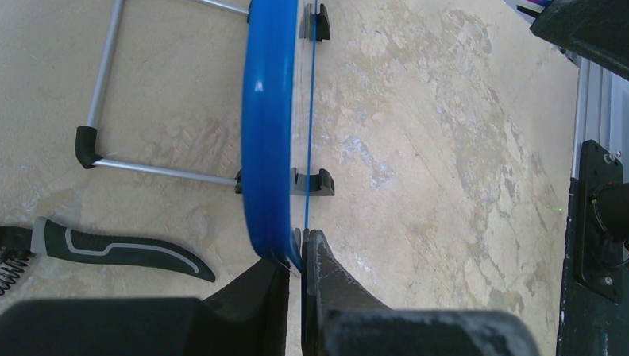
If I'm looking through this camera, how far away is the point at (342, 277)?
9.7 centimetres
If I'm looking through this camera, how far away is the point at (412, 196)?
31.3 centimetres
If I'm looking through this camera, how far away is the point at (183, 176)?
23.8 centimetres
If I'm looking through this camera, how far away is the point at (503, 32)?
45.0 centimetres
